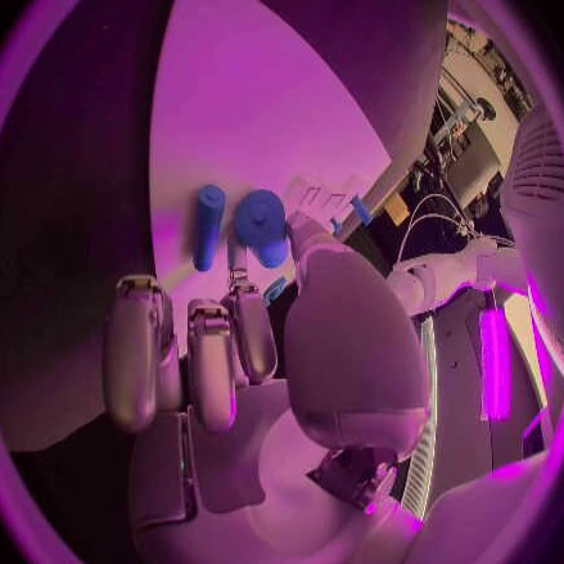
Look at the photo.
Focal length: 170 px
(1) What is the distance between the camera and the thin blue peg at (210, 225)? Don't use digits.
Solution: three inches
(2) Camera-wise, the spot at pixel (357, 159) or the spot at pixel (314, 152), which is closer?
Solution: the spot at pixel (314, 152)
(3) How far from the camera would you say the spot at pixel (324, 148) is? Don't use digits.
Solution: five inches
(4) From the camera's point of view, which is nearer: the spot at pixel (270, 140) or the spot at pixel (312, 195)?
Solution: the spot at pixel (270, 140)
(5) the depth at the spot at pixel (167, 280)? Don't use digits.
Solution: four inches
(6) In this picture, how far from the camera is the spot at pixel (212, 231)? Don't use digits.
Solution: three inches
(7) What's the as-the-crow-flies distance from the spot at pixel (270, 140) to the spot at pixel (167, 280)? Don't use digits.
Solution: four inches
